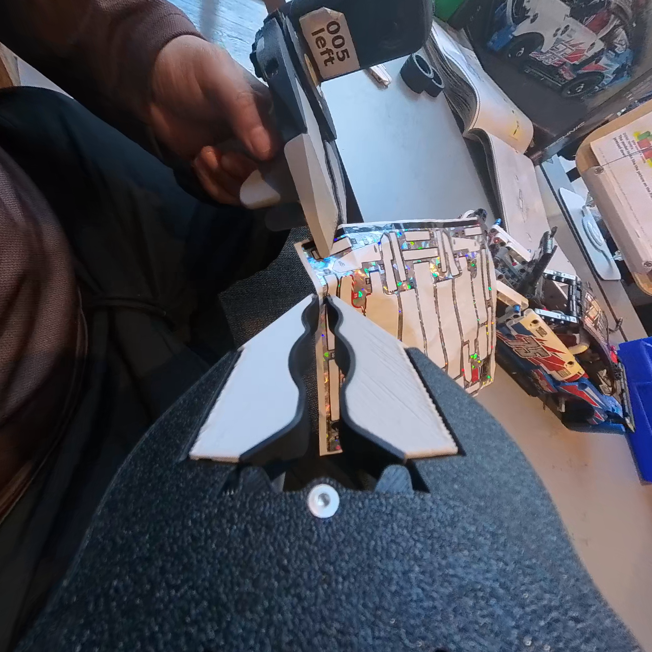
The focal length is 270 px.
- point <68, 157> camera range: 23.4 cm
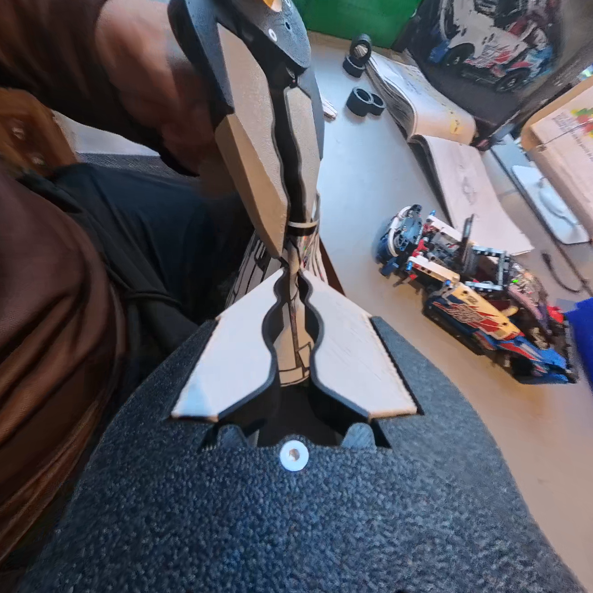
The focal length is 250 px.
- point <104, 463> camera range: 5.4 cm
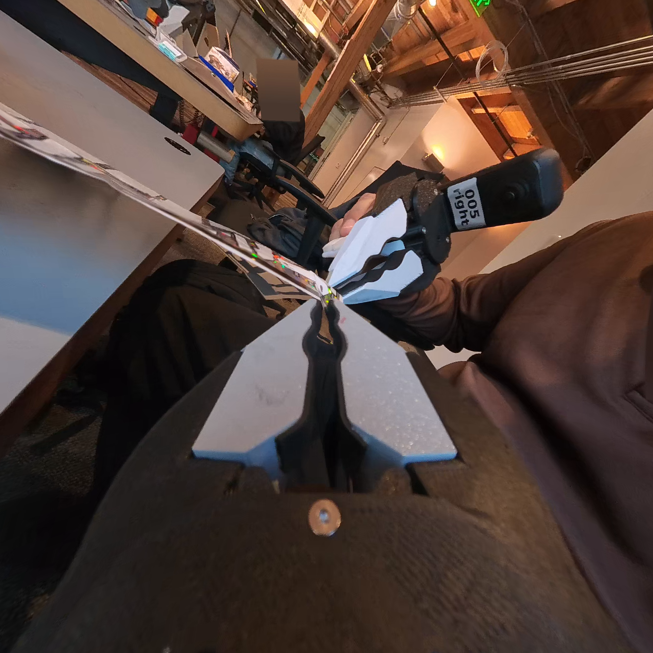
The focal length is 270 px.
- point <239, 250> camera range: 13.4 cm
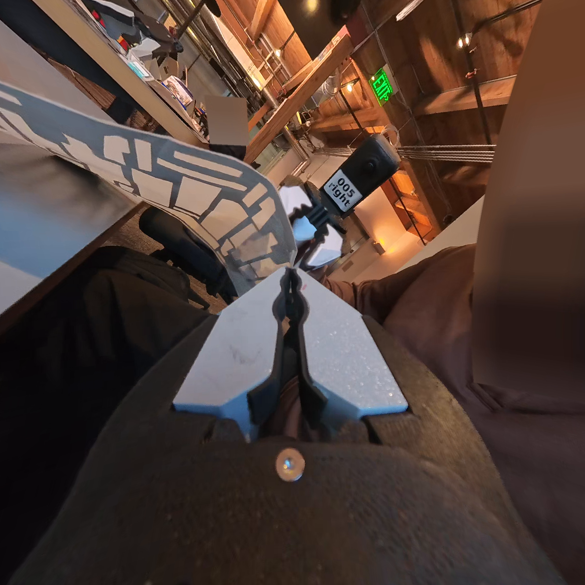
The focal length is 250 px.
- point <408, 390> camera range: 6.8 cm
